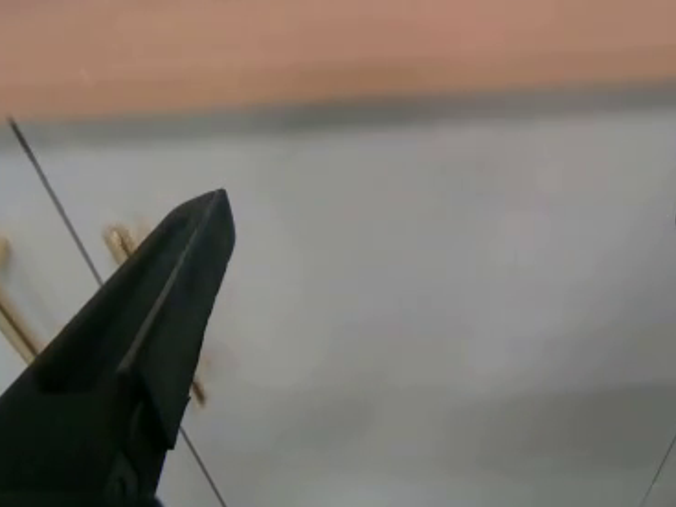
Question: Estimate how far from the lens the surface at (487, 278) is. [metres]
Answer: 0.355 metres

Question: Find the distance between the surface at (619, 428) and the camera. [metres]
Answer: 0.501 metres

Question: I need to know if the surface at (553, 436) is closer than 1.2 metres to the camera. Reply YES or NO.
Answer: YES

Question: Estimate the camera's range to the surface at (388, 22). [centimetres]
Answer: 26.6 centimetres

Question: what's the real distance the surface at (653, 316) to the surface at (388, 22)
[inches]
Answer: 10.6 inches

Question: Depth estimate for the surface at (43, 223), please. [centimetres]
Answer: 32.4 centimetres

